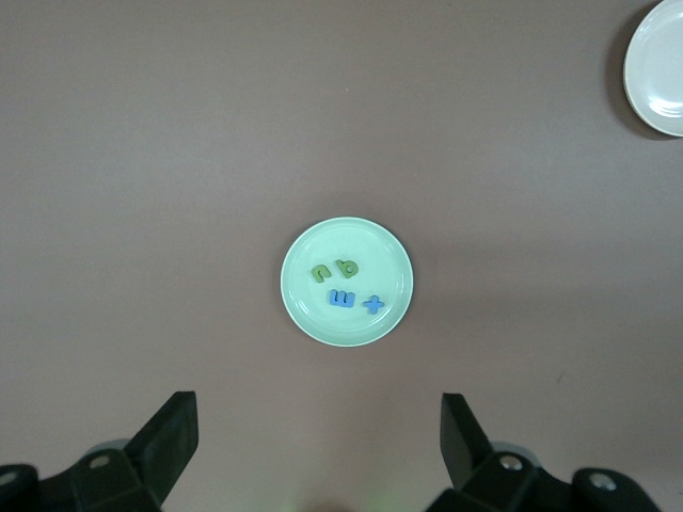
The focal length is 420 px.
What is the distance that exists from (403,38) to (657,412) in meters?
0.728

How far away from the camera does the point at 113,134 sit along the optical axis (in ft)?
2.015

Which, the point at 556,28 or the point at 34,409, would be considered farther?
the point at 34,409

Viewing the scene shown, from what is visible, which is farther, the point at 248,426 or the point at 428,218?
the point at 248,426

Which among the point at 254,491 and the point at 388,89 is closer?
the point at 388,89

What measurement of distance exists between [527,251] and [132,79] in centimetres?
65.0

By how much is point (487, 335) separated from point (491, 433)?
0.564 ft

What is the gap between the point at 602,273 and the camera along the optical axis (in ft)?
2.133

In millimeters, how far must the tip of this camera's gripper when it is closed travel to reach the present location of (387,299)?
490

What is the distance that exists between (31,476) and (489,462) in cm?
11.3

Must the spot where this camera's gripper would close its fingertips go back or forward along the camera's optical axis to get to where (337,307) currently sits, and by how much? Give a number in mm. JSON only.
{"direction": "forward", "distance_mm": 486}

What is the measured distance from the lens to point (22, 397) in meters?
0.676

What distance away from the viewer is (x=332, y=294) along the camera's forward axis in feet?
2.112

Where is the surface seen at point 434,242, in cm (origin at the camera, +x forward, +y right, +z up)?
(64.2, 13.9, 2.8)

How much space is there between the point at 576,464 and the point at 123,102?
3.058 feet

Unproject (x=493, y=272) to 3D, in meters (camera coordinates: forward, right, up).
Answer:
(0.649, 0.234, -0.019)

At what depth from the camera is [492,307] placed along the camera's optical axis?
65.7cm

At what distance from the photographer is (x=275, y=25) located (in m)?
0.593

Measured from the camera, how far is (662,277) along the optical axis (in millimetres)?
652

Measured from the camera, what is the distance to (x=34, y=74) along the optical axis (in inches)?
23.67

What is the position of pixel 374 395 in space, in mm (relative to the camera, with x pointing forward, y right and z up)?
(678, 48, -221)

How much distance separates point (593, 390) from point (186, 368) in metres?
0.671

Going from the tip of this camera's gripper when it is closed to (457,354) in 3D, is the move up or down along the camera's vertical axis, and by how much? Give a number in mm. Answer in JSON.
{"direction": "down", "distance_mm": 90}

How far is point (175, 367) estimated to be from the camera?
2.200 ft

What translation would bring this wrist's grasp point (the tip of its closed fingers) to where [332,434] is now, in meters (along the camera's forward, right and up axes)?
(0.524, -0.010, -0.229)
